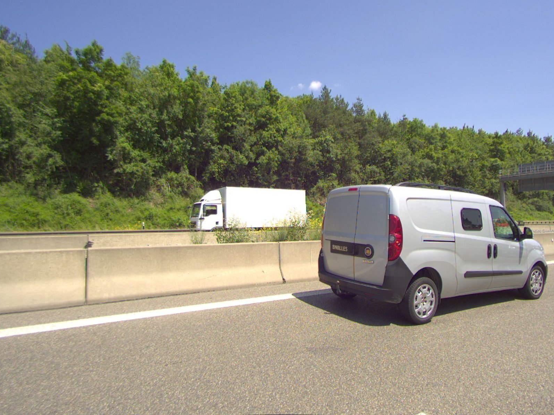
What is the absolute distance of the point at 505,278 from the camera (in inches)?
222

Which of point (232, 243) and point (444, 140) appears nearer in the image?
point (232, 243)

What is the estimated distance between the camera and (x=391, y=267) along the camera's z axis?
171 inches

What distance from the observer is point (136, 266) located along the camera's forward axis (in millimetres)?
5813

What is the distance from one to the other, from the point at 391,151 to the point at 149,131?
3385cm

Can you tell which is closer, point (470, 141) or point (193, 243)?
point (193, 243)

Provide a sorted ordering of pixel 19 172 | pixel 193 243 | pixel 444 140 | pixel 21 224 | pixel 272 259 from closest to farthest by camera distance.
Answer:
pixel 193 243, pixel 272 259, pixel 21 224, pixel 19 172, pixel 444 140

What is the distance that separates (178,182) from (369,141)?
2910 cm

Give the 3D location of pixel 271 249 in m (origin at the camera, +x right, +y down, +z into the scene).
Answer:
(-0.11, 0.84, 7.04)

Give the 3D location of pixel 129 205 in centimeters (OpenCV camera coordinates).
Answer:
(-1355, -13, 3172)

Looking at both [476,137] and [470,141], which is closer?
[470,141]

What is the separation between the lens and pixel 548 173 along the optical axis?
153ft

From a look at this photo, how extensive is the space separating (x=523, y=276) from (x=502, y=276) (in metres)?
0.65

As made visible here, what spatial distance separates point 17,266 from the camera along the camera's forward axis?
5.03 meters

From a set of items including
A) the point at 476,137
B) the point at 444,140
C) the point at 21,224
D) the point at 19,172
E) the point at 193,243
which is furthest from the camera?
the point at 476,137

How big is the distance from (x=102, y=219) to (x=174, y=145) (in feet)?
36.3

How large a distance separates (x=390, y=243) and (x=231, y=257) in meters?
3.34

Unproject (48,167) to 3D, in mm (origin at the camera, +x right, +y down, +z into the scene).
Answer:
(-18998, -3184, 28887)

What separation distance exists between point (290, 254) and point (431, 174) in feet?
178

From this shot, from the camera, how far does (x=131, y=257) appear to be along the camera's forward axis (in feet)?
19.0

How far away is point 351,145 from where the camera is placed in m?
48.0

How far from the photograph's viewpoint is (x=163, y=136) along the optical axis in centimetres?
3716

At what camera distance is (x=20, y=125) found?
3060cm
